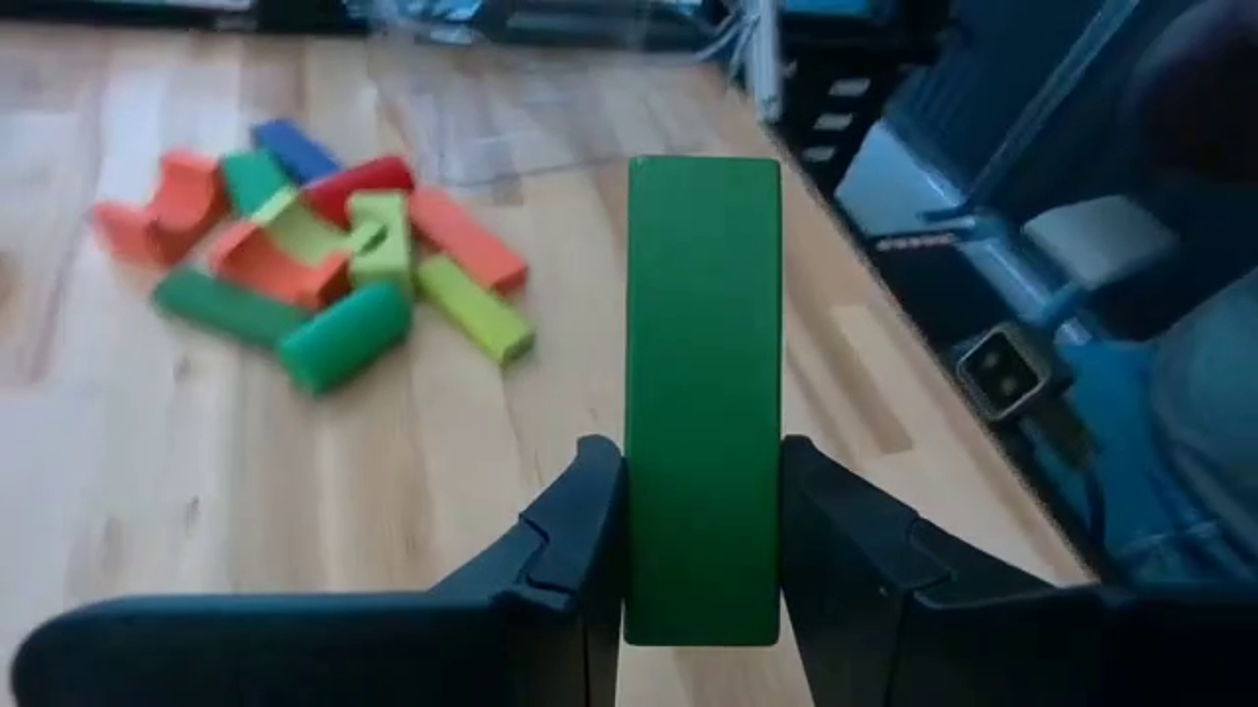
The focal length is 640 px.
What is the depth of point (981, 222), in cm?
204.7
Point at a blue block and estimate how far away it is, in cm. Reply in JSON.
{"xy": [299, 154], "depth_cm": 38.7}
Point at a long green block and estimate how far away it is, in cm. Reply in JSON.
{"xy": [704, 199], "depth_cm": 9.5}
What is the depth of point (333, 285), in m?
0.319
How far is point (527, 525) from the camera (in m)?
0.073
